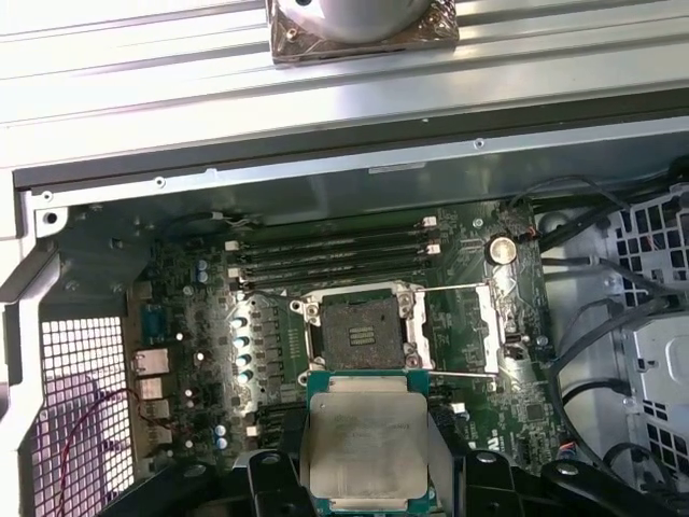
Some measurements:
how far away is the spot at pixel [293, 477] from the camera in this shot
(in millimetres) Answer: 101 millimetres
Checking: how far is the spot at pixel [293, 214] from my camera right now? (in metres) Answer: 0.331 metres
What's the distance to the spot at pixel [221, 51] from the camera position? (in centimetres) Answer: 36.7 centimetres
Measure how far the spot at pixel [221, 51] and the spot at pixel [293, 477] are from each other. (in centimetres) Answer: 36.7 centimetres
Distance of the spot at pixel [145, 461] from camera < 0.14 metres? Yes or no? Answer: No
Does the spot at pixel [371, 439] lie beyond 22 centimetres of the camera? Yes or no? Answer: No
